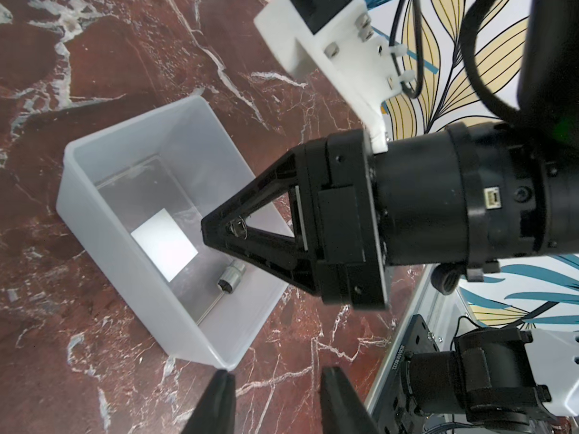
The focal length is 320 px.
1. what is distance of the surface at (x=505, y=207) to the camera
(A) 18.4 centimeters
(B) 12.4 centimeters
B
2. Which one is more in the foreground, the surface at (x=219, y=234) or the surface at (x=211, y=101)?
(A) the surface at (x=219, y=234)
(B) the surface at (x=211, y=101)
A
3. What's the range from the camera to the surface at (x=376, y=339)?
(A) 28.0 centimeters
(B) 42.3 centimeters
B
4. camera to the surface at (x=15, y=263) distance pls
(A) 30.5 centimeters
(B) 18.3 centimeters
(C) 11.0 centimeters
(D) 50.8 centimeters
B
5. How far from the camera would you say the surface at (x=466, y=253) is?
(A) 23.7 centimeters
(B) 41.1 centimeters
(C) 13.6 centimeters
C
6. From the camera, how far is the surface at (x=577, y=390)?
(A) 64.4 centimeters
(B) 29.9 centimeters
B
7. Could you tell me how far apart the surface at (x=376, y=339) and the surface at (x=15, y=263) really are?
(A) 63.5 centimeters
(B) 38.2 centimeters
B
